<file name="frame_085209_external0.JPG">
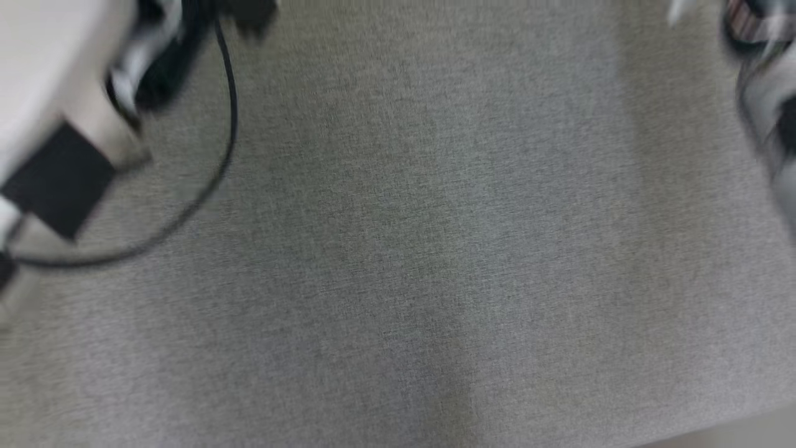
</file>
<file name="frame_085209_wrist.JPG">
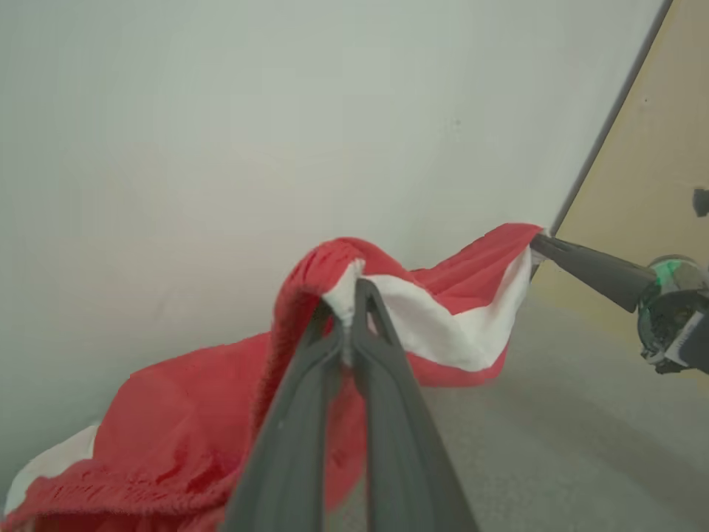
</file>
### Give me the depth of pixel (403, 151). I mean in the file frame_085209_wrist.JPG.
about 43.8 cm

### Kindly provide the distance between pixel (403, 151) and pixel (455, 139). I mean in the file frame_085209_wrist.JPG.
about 11.7 cm

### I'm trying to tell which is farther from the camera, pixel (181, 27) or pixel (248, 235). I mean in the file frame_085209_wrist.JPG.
pixel (248, 235)

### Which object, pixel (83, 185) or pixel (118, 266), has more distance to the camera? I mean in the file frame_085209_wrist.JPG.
pixel (118, 266)

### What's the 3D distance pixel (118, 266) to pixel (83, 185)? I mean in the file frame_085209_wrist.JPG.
about 6.2 cm

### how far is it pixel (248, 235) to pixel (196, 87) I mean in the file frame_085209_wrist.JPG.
about 12.5 cm

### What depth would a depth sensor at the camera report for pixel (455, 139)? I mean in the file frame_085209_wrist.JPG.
about 51.1 cm

